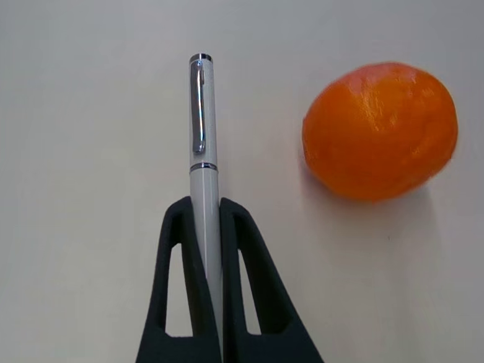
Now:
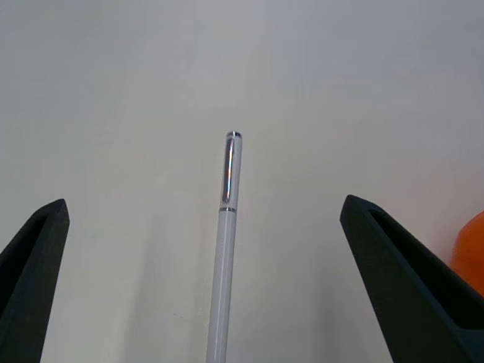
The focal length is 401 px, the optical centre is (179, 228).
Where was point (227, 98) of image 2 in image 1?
[132, 61]
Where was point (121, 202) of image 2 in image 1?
[56, 152]
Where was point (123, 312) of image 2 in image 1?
[70, 233]
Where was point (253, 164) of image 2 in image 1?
[160, 107]
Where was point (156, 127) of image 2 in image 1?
[77, 91]
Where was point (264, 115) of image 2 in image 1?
[164, 69]
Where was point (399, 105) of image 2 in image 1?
[265, 49]
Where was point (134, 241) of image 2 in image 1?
[71, 179]
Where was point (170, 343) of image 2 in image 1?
[112, 249]
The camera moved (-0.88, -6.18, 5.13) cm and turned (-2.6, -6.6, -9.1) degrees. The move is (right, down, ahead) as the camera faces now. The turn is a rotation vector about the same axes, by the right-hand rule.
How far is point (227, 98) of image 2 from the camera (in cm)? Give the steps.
Match in image 1: (132, 61)
Lens distortion: small
Corrected for the turn = (132, 61) rotated by (2.6, 6.6, 9.1) degrees = (207, 38)
Parallax in y = 38 - 98 = -60 px
Pixels from centre = 38 - 228 = -190 px
Depth = (focal length × move down - pixels from centre × move ahead) / parallax = (401 × (-6.18) - (-190) × 5.13) / (-60) = (-2478.18 - (-974.7)) / (-60) = -1503.48 / (-60) = 25.1 cm
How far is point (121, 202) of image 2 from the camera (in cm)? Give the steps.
Match in image 1: (56, 152)
Lens distortion: small
Corrected for the turn = (56, 152) rotated by (2.6, 6.6, 9.1) degrees = (118, 121)
Parallax in y = 121 - 202 = -81 px
Pixels from centre = 121 - 228 = -107 px
Depth = (focal length × move down - pixels from centre × move ahead) / parallax = (401 × (-6.18) - (-107) × 5.13) / (-81) = (-2478.18 - (-548.91)) / (-81) = -1929.27 / (-81) = 23.8 cm
